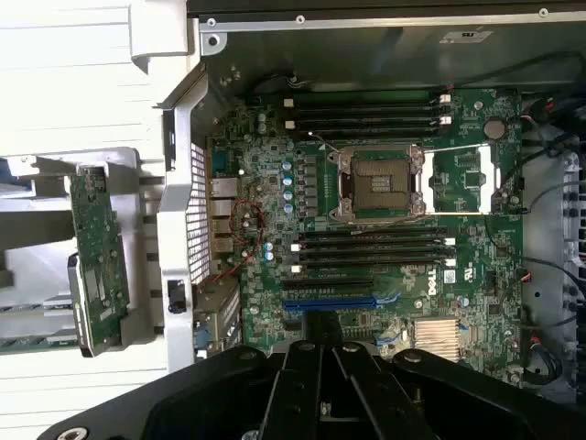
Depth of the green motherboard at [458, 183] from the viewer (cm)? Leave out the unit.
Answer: 35.6
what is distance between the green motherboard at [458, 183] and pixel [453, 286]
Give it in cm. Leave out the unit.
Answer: 10.3
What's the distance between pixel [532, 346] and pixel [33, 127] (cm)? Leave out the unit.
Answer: 56.6
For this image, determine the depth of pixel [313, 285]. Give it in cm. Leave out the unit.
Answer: 36.0
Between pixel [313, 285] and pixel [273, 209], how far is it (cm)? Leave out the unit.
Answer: 8.6
